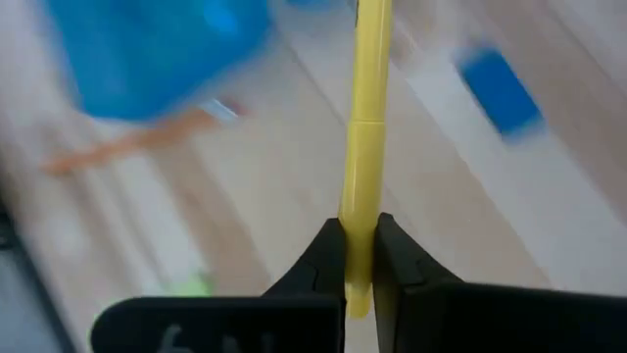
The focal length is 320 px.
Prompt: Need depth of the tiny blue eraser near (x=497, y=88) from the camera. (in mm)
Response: 167 millimetres

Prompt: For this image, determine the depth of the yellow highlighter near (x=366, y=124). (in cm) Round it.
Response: 9 centimetres

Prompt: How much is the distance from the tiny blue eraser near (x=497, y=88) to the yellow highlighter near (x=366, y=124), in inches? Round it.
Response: 5 inches

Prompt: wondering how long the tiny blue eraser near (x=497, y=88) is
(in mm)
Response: 49 millimetres

